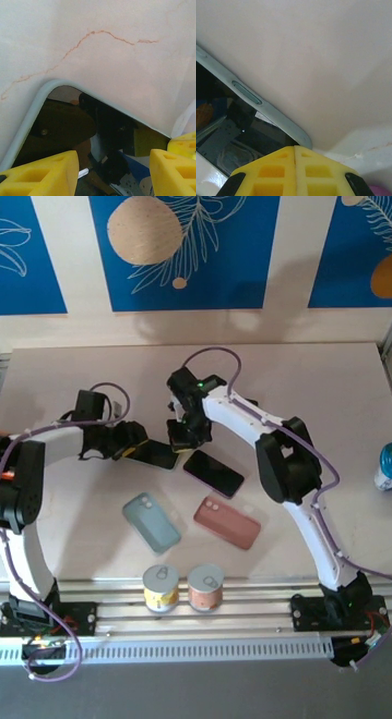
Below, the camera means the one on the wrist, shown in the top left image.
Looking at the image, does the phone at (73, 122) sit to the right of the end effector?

No

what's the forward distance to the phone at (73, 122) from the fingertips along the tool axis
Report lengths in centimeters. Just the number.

0.8

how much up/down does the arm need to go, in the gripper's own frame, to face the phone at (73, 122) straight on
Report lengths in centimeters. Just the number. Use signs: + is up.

1.9

